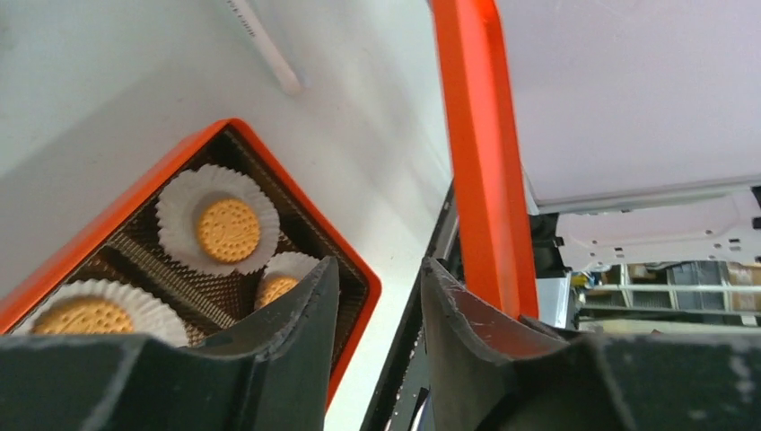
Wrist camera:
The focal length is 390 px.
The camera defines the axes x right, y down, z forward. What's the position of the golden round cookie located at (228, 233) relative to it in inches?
(-4.6, 0.5, 11.4)

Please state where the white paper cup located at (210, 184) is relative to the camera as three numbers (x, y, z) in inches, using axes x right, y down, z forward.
(-4.9, -0.9, 11.0)

